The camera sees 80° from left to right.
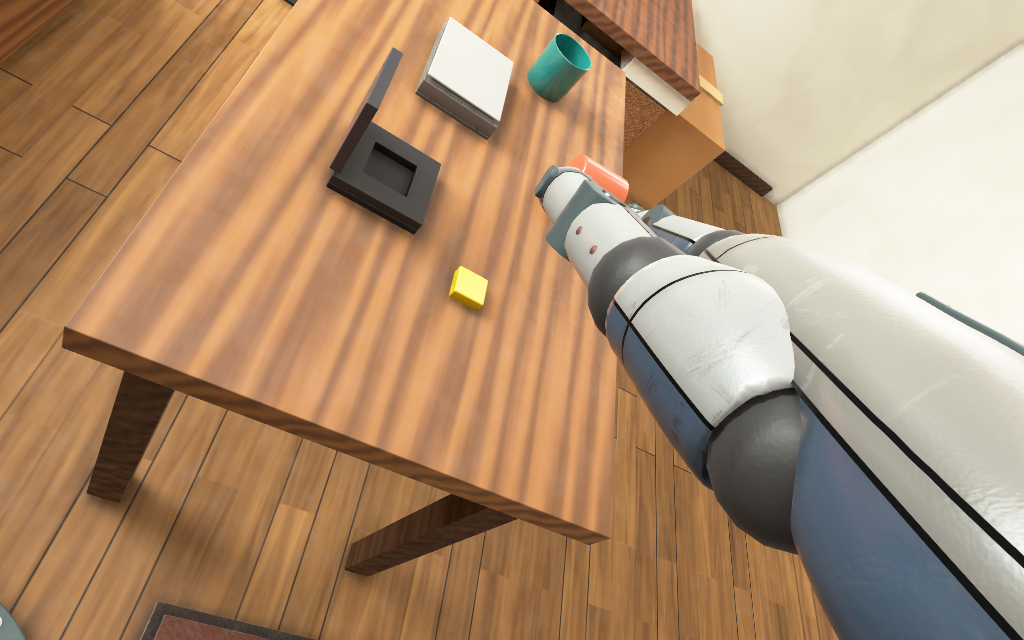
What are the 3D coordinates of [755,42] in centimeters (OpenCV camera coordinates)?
(121.1, -138.0, 305.6)

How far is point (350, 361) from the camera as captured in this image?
2.469ft

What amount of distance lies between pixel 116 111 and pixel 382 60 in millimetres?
966

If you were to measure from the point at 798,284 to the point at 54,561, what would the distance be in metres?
1.42

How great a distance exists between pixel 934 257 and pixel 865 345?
3312mm

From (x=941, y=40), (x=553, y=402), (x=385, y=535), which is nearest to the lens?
(x=553, y=402)

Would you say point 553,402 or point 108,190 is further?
point 108,190

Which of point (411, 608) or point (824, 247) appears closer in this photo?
point (411, 608)

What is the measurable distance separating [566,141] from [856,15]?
8.081 feet

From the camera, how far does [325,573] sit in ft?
4.49

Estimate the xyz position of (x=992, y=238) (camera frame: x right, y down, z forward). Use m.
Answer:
(2.036, -0.345, 2.604)

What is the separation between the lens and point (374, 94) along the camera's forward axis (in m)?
0.76

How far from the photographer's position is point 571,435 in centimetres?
90.6

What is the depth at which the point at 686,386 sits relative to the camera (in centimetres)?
8.8

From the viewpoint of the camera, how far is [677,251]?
0.12m

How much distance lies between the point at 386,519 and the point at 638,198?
6.350 feet

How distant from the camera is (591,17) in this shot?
2150mm

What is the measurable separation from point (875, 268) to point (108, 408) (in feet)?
10.46

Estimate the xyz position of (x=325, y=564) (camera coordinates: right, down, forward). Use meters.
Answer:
(-0.418, 0.548, 1.376)

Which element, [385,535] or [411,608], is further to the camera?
[411,608]

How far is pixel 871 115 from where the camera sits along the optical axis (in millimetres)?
3280

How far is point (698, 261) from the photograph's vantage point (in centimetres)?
10.6

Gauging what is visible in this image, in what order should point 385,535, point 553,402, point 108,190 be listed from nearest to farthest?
point 553,402, point 385,535, point 108,190
